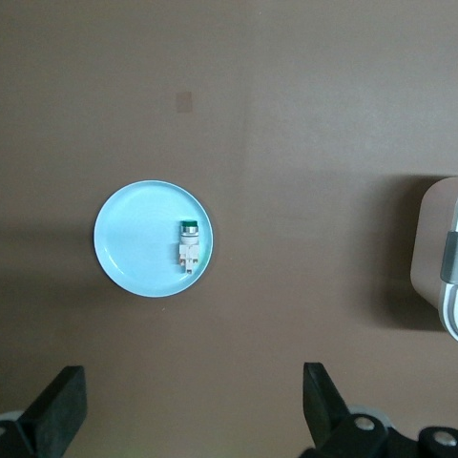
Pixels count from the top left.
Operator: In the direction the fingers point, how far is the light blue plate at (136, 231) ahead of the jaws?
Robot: 42cm.
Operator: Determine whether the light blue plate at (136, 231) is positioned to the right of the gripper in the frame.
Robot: No.
